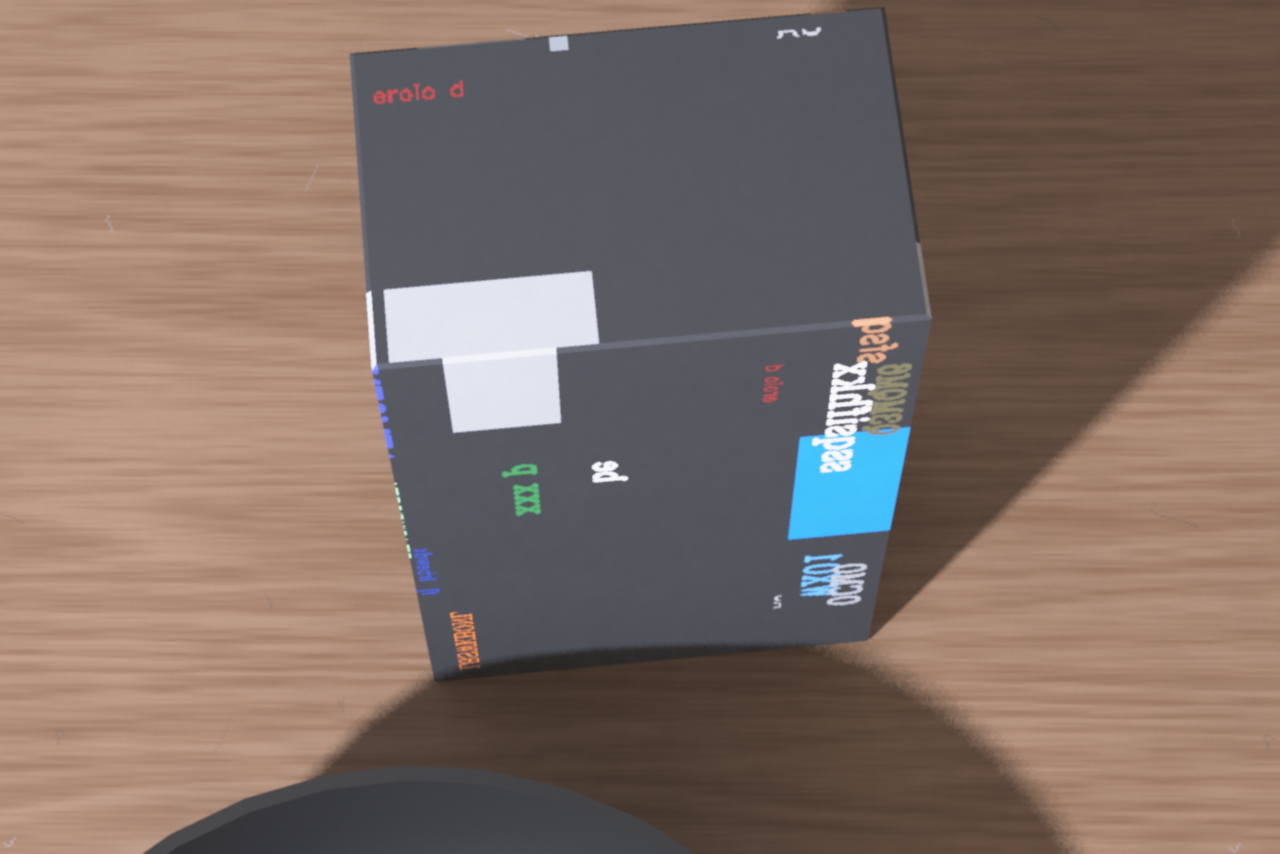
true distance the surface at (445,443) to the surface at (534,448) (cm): 1.7
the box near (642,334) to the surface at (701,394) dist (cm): 2.6
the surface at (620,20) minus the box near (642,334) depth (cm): 21.5
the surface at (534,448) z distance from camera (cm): 55.3
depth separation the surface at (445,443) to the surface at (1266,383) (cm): 14.8
